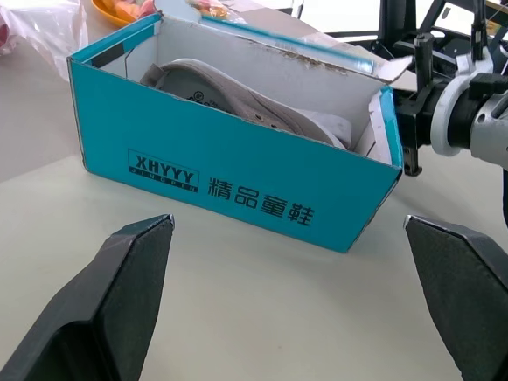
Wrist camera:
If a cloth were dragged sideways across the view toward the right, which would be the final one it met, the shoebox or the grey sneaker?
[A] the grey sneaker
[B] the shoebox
B
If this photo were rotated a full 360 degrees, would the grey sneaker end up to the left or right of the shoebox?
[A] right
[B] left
B
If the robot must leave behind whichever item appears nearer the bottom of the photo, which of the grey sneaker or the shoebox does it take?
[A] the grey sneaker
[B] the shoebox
A
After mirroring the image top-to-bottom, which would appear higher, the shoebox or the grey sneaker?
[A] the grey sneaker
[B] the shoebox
B
